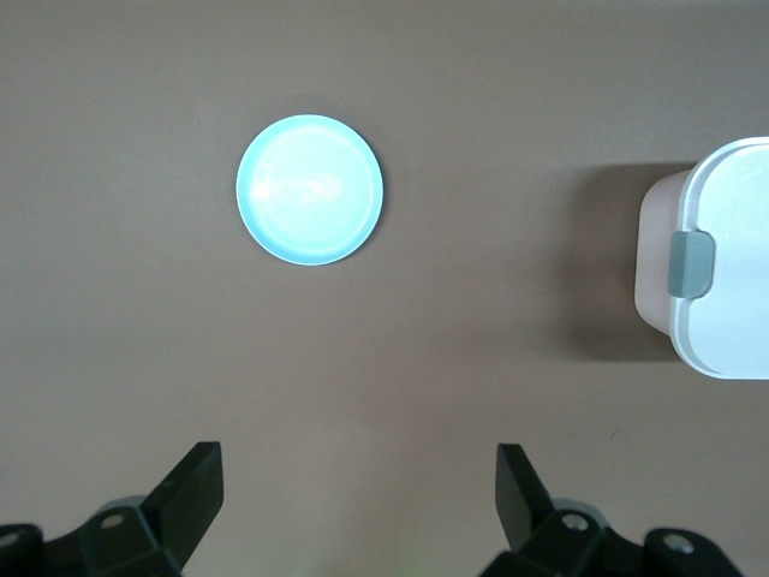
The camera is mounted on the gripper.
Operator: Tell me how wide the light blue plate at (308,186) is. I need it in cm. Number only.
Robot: 18.5
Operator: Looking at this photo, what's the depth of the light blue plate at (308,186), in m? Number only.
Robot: 0.594
